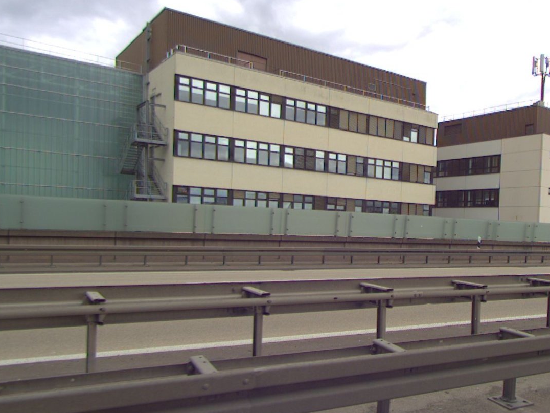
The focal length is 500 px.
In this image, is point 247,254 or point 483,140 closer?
point 247,254

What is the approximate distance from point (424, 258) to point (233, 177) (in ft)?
82.2

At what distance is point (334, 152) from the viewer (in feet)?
164

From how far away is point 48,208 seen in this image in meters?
17.0

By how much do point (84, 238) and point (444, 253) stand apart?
15.7 metres

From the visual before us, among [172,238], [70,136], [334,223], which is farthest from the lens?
[70,136]

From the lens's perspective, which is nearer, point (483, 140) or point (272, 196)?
point (272, 196)

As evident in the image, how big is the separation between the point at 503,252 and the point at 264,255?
39.8 feet

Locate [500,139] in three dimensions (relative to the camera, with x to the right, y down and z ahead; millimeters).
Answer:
(27565, -7890, 59212)

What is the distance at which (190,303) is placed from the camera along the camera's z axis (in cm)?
418

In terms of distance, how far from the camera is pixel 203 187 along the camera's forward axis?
4318cm

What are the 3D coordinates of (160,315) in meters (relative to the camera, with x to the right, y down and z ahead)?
(-0.97, 0.90, 4.45)

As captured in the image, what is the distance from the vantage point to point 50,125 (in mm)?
44927

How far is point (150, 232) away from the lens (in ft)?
59.5

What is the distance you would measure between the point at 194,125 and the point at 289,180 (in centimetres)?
982

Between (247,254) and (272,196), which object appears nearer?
(247,254)

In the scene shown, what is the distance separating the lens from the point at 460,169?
7449 cm

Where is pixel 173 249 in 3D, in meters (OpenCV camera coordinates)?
(-3.30, 1.39, 17.18)

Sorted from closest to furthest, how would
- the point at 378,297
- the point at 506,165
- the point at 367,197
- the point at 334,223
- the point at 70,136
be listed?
the point at 378,297, the point at 334,223, the point at 70,136, the point at 367,197, the point at 506,165

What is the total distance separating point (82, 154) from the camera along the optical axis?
46.1 metres

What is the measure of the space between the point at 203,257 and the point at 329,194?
31.9 metres

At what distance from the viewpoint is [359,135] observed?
168 ft

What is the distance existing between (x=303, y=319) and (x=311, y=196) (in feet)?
137
